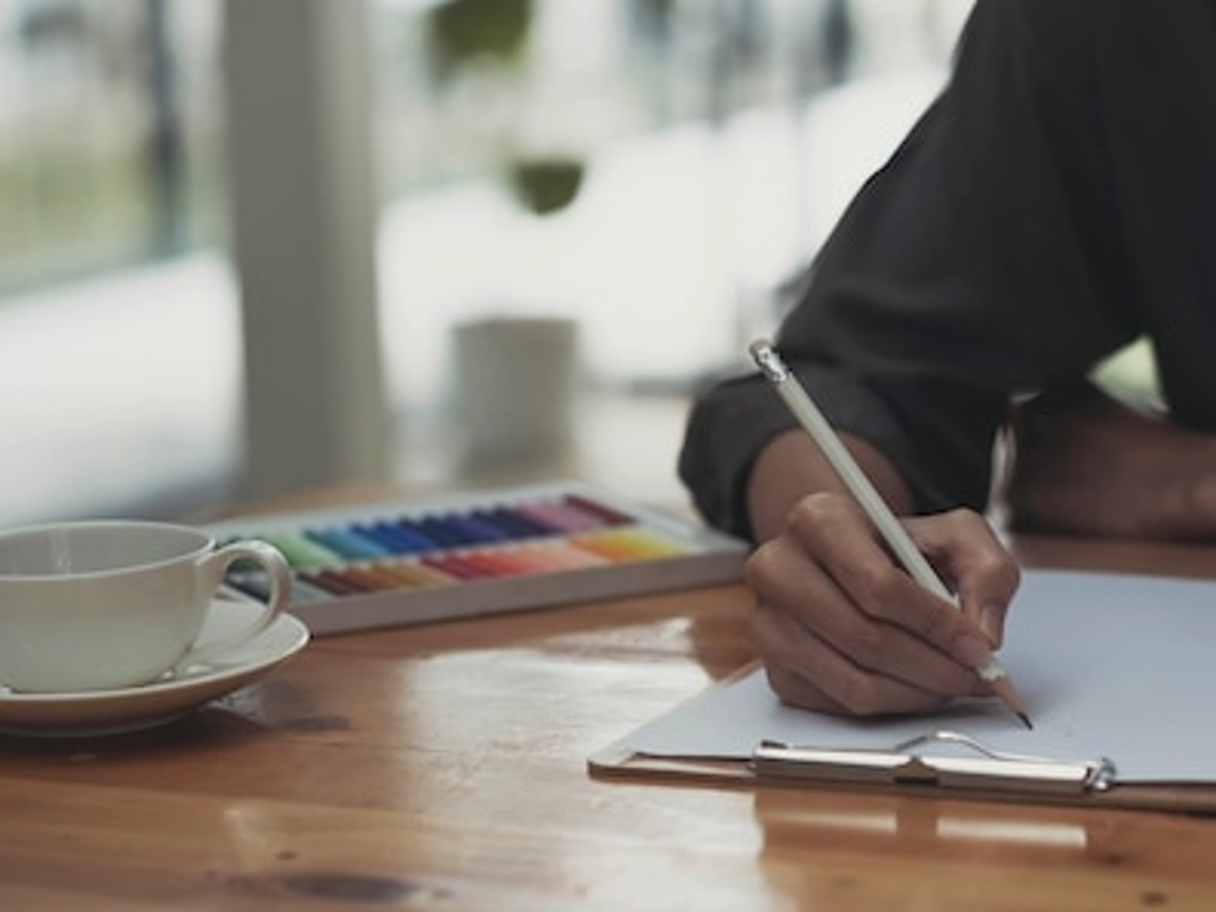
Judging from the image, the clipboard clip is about 0.12 meters long.
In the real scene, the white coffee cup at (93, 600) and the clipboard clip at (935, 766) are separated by 0.31 meters, point to point.
